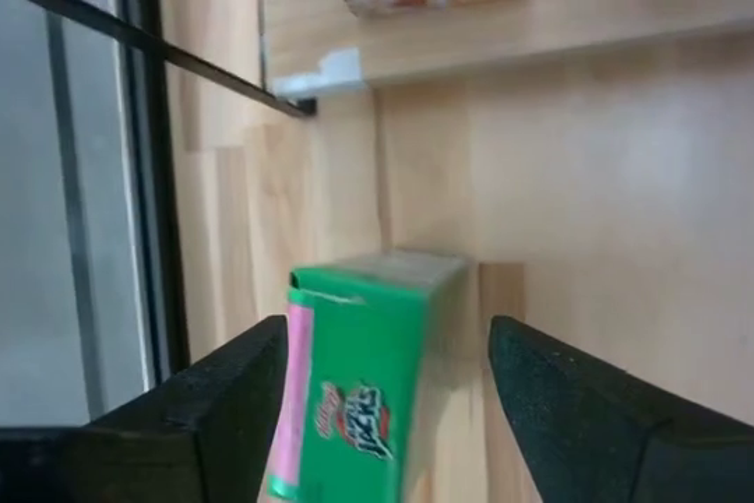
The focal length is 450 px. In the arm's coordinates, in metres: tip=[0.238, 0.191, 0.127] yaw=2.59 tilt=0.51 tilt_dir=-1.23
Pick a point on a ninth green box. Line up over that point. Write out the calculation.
Ninth green box: pixel (366, 376)
Spot straight below the gripper: (403, 327)
Error right in the image ≈ -0.009 m
Error up in the image ≈ -0.014 m
Image right, in the arm's axes = (cos(yaw), sin(yaw)) = (cos(2.59), sin(2.59)) = (-0.852, 0.524)
Image up, in the arm's axes = (-sin(yaw), cos(yaw)) = (-0.524, -0.852)
Move = error right × image right + error up × image up = -0.009 × (-0.852, 0.524) + (-0.014) × (-0.524, -0.852) = (0.015, 0.007) m
Target = tip + move = (0.238, 0.191) + (0.015, 0.007) = (0.253, 0.198) m
Distance to move = √(0.015² + 0.007²) = 0.017 m
Lined up before moving (within 0.02 m)? 0.017 < 0.02, so yes
